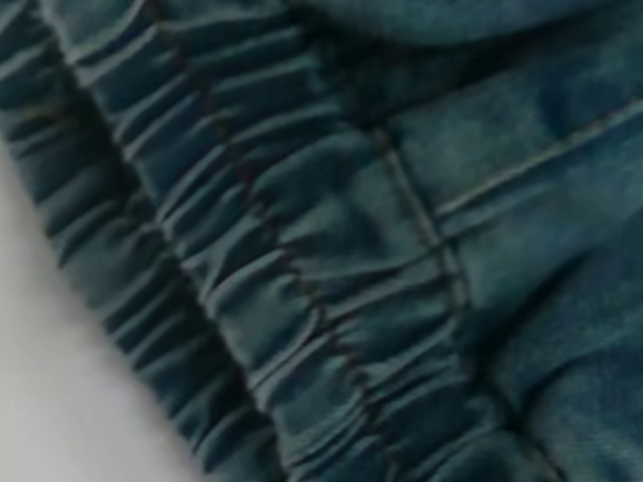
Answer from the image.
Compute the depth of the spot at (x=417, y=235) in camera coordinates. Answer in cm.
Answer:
17.9
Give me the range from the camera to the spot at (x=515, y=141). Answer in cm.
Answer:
17.9
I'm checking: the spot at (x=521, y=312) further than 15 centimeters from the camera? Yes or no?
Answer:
Yes
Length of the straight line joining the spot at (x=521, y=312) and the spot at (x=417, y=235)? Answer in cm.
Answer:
2.6
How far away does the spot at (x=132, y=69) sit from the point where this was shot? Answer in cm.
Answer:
17.7
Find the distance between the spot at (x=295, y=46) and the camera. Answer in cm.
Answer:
17.9
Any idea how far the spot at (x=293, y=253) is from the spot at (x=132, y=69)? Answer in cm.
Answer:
4.1
